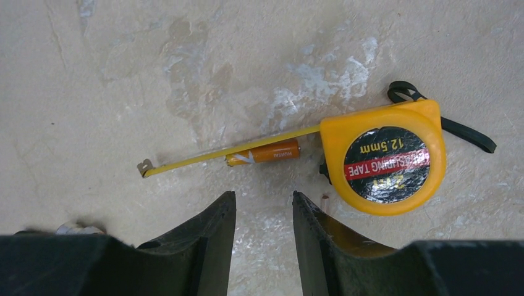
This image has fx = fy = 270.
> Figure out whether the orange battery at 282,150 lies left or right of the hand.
Right
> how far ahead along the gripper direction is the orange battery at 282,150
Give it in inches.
About 0.9 inches
